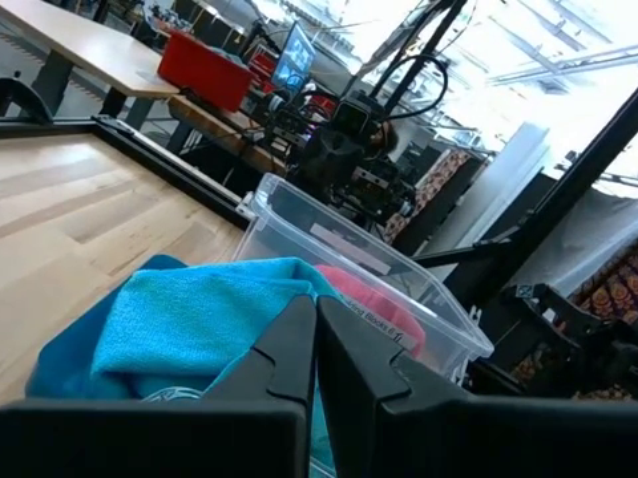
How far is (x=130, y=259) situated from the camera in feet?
1.496

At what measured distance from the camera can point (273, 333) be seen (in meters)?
0.081

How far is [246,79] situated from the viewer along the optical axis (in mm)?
2097

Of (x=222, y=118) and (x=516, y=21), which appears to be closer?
(x=222, y=118)

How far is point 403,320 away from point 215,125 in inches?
64.41

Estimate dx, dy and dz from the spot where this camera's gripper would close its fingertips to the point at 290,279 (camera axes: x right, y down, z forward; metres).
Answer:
(-0.020, 0.008, 0.183)

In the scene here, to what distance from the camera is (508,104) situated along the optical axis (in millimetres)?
5543

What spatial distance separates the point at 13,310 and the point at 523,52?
247.94 inches

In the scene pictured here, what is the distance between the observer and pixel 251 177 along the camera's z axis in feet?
6.653

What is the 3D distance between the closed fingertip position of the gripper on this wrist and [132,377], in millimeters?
181

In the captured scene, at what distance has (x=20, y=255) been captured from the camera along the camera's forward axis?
0.351 metres

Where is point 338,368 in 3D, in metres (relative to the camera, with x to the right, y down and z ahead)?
(0.003, 0.024, 0.081)

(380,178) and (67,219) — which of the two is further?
(380,178)

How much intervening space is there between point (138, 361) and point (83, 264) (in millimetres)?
205

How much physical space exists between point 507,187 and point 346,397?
210.74 inches

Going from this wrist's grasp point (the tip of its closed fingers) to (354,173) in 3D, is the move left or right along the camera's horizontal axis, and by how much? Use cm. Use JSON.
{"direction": "right", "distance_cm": 4.8}

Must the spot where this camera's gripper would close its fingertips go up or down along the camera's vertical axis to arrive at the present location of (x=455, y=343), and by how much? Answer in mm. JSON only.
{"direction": "down", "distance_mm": 66}

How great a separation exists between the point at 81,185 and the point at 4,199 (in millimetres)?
132

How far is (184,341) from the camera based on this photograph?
0.256 metres

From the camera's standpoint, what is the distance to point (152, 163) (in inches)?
29.33

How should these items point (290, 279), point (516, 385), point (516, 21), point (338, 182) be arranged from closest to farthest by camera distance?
point (290, 279)
point (338, 182)
point (516, 385)
point (516, 21)

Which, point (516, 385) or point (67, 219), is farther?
point (516, 385)

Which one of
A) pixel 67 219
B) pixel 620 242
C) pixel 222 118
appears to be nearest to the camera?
pixel 67 219

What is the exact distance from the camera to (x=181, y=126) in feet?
6.419

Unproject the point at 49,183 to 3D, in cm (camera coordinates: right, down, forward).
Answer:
(-32.1, -6.6, 48.4)

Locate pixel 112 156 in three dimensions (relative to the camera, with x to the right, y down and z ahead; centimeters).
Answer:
(-34.3, -13.8, 68.4)

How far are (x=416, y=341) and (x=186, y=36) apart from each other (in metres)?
2.138
